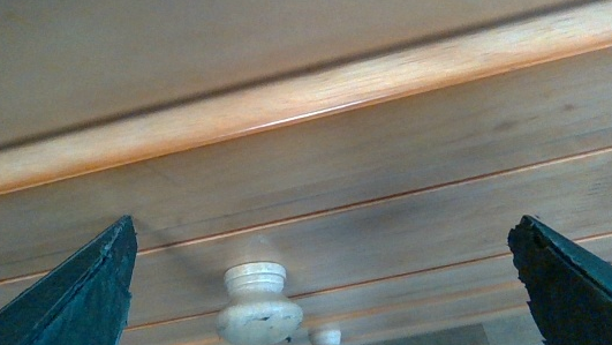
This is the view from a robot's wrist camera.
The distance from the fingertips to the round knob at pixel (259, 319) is 39 millimeters.
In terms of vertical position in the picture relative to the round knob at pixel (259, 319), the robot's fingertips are further up.
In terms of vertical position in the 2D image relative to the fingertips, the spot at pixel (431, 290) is further down.
